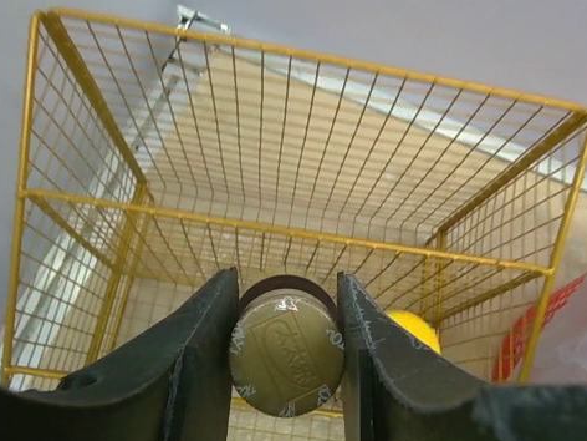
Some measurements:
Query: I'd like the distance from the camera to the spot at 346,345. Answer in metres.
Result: 0.113 m
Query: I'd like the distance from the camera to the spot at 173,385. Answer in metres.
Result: 0.079 m
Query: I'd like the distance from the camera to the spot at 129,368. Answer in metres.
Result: 0.081 m
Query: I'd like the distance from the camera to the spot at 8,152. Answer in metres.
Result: 0.361 m
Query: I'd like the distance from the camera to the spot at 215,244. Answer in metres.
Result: 0.429 m
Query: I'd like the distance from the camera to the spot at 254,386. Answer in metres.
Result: 0.115 m
